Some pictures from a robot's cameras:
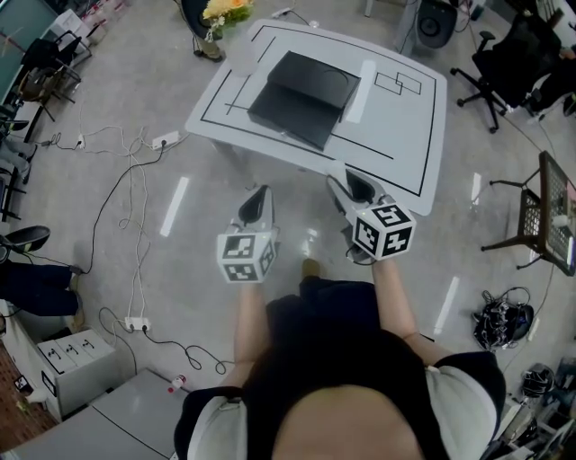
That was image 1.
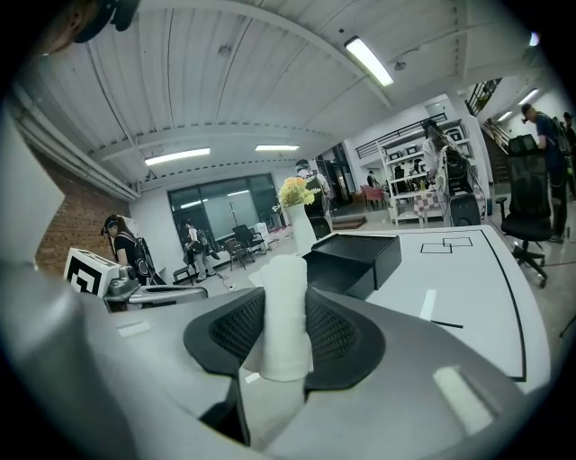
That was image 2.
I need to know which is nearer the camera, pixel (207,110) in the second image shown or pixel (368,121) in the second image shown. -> Going with pixel (207,110) in the second image shown.
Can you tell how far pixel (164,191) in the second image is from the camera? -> The depth is 3.05 m.
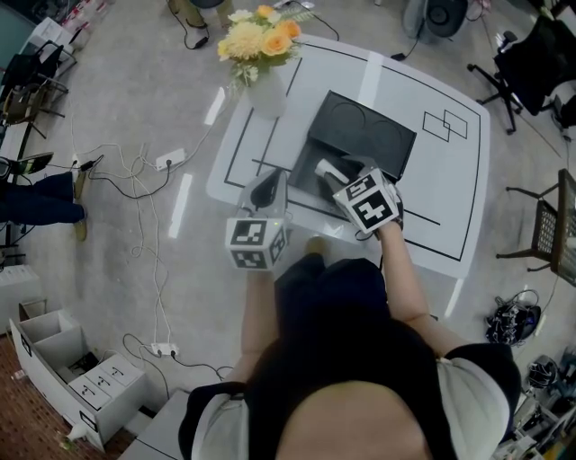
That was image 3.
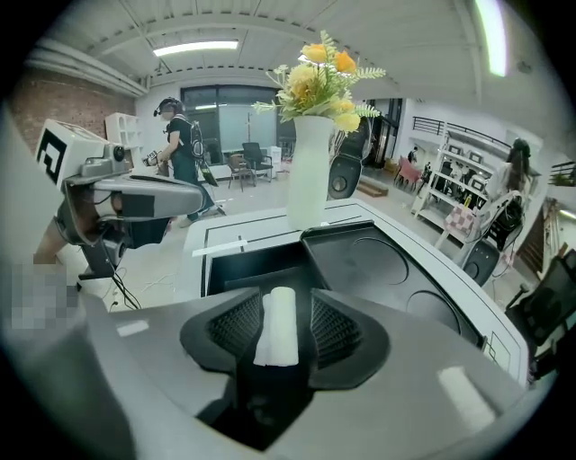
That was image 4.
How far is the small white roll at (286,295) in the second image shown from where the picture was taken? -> It's 0.09 m away.
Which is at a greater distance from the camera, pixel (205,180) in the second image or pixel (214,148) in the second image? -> Pixel (205,180) in the second image.
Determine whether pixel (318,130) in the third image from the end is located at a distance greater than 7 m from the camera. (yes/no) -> no
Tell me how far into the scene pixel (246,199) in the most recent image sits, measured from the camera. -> Maybe 2.44 m.
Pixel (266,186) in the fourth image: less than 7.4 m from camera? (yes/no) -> yes
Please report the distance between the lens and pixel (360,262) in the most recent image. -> Its depth is about 0.15 m.
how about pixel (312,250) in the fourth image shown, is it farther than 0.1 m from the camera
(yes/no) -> yes
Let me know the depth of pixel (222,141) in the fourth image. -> Its depth is about 3.08 m.
